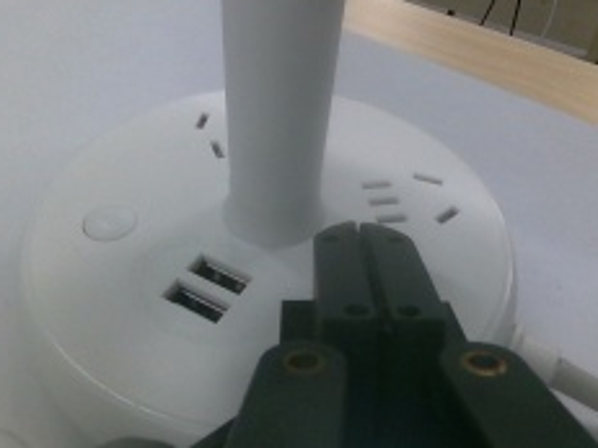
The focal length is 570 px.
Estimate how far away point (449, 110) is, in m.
0.227
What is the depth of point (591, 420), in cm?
11.5
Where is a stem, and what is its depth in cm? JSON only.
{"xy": [283, 73], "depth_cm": 9.6}
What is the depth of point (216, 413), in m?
0.097
